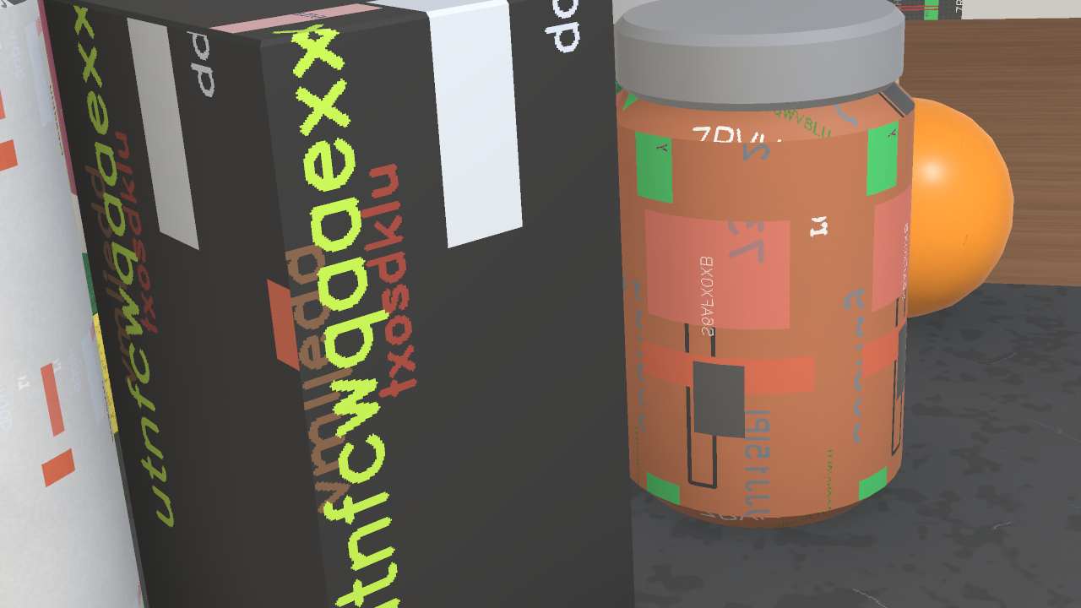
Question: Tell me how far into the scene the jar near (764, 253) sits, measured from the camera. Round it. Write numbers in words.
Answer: Twenty-eight centimetres

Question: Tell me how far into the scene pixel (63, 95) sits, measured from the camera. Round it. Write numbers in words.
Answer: Twenty-six centimetres

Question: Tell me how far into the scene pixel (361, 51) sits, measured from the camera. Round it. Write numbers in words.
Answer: Twenty centimetres

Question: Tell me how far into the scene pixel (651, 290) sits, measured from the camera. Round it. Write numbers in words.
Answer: Thirty centimetres

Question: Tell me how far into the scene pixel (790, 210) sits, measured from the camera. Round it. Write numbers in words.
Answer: Twenty-eight centimetres

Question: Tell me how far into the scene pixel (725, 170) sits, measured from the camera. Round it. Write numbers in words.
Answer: Twenty-eight centimetres

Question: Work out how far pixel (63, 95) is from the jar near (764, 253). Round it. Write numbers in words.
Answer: Fourteen centimetres

